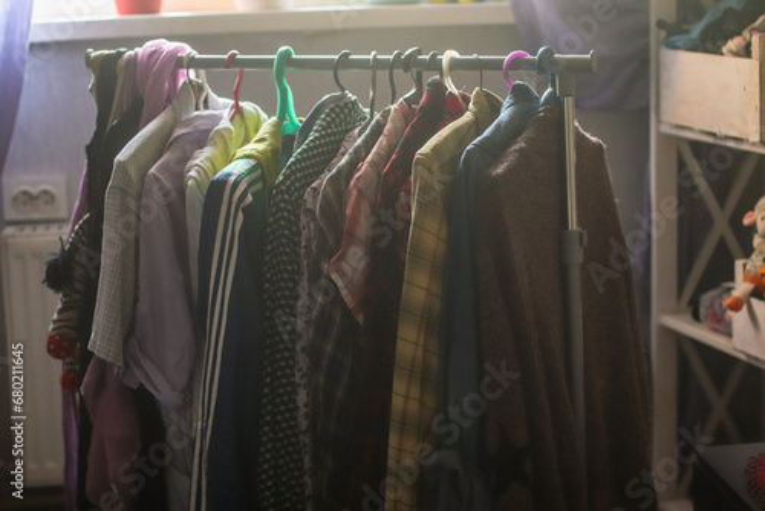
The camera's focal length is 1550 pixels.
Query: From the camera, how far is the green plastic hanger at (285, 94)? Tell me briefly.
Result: The depth is 8.7 ft.
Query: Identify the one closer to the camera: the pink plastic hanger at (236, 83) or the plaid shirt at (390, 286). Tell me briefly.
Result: The plaid shirt is the nearer one.
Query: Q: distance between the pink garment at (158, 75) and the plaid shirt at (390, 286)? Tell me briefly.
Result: About 2.1 ft.
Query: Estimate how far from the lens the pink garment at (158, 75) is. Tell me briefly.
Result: I'd estimate 8.8 ft.
